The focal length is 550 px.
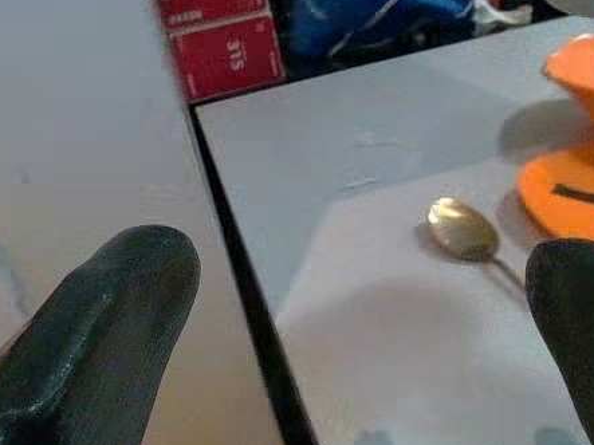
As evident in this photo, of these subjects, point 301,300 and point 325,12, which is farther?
point 325,12

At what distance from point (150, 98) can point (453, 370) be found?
18.6cm

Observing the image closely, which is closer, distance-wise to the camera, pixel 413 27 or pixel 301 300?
pixel 301 300

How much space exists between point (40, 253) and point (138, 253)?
162mm

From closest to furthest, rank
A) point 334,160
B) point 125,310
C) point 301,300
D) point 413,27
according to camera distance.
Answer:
1. point 125,310
2. point 301,300
3. point 334,160
4. point 413,27

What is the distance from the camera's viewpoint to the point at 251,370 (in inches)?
11.42

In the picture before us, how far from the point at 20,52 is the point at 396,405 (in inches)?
8.32

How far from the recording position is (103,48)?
0.19m

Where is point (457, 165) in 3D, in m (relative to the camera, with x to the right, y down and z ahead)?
(0.132, -0.047, 0.442)

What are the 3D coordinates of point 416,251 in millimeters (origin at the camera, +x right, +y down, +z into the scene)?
(77, 19, 351)

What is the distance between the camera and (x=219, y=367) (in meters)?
0.28

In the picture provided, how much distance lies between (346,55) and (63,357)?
0.86m

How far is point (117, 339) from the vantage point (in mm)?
71

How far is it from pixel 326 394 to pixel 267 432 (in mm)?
69

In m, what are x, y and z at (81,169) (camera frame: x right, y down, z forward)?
(-0.083, -0.020, 0.211)

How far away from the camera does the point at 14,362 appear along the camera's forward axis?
2.43 inches

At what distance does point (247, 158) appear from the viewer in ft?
1.77

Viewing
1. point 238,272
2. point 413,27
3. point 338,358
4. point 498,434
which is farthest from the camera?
point 413,27

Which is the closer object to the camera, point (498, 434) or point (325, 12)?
point (498, 434)

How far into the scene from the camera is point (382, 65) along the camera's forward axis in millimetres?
759

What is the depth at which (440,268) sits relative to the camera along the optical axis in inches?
13.00

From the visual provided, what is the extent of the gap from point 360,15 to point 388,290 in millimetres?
621

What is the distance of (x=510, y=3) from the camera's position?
2.852 feet
